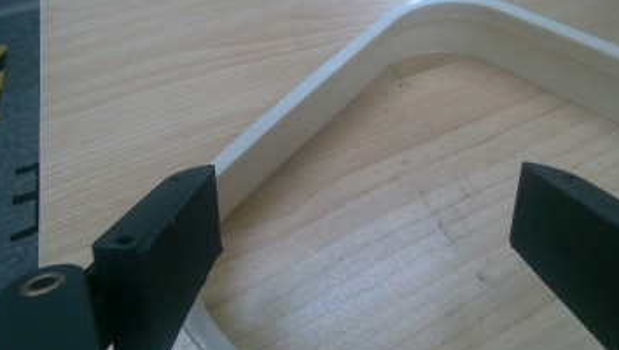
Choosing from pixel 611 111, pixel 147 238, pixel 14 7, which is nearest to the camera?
pixel 147 238

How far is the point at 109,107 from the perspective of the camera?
189 mm

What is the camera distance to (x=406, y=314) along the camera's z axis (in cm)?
12.9

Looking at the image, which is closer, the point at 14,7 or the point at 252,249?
the point at 252,249

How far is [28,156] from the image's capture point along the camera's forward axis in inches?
37.49

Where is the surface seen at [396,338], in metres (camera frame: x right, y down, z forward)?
(0.029, 0.054, 0.125)

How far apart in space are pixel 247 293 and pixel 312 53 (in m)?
0.124

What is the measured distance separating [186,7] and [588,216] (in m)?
0.227

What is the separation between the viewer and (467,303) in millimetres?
129

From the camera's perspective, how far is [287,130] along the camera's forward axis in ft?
0.486

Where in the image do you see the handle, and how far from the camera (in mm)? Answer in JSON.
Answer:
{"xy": [443, 27], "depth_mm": 175}

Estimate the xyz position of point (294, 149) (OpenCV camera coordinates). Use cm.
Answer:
(-0.6, -1.1, 16.5)

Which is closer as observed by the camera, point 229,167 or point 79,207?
point 229,167

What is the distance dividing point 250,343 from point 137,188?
0.268ft

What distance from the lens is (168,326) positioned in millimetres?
72

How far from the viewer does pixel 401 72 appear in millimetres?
185

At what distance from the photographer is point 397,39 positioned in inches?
7.07

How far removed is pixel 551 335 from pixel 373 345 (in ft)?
0.191
